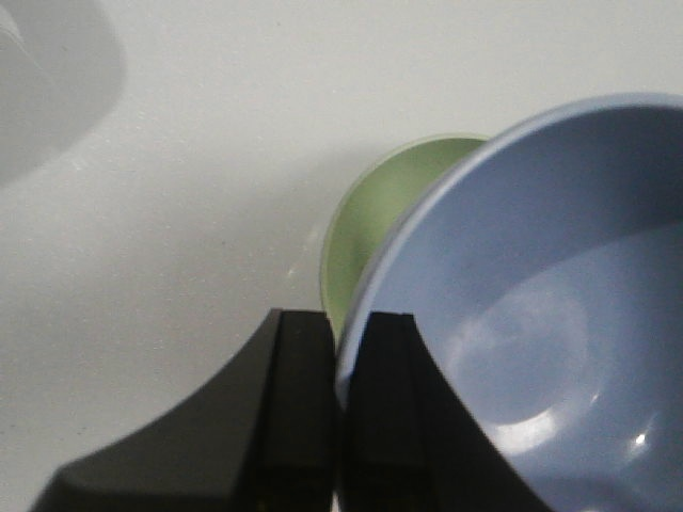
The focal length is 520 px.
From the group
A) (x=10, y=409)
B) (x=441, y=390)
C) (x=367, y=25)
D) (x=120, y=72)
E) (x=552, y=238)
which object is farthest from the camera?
(x=367, y=25)

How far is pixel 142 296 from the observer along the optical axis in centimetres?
27.0

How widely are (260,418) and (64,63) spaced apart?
0.267 metres

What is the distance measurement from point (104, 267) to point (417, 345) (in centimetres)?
21.5

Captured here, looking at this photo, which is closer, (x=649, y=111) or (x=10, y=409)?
(x=649, y=111)

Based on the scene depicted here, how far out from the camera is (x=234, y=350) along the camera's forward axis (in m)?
0.275

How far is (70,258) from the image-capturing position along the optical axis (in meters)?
0.267

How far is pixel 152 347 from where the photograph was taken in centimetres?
26.9

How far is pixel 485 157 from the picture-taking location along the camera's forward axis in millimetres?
130

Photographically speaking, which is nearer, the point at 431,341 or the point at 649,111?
the point at 649,111

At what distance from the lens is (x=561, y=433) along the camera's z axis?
0.166 m

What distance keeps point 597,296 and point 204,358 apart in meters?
0.191

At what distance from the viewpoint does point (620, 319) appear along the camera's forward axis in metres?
0.164

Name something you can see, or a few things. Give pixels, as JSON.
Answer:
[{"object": "green bowl", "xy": [378, 228]}]

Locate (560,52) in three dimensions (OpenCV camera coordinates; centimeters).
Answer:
(13.5, -11.1, 32.7)

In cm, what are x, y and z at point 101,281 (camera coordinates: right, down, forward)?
(-12.2, 2.5, 26.8)

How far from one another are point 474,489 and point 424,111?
26.2 cm

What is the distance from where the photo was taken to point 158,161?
27.9 cm
